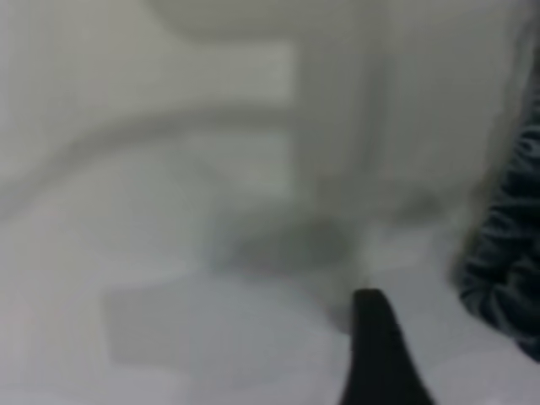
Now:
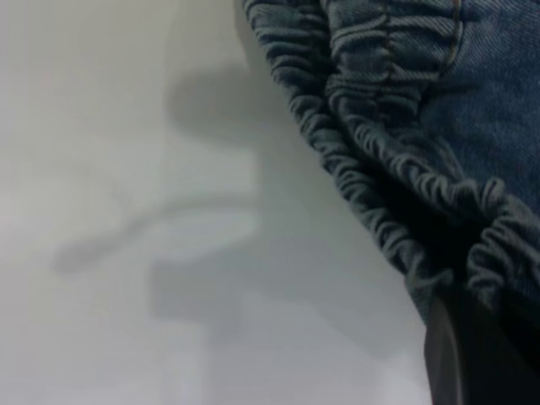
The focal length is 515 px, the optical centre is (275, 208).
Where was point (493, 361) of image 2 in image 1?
on the gripper
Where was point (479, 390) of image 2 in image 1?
on the gripper
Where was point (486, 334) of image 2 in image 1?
on the gripper
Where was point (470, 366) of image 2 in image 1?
on the gripper
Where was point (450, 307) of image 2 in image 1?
on the gripper
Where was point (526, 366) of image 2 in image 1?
on the gripper
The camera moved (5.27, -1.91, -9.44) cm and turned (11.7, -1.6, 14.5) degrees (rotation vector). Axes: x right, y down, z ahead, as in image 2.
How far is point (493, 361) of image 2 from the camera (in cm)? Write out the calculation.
Match in image 1: it moves with the camera, so can't triangulate
Depth: about 9.1 cm
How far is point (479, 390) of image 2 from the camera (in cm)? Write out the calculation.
Match in image 1: it moves with the camera, so can't triangulate
Depth: about 8.2 cm
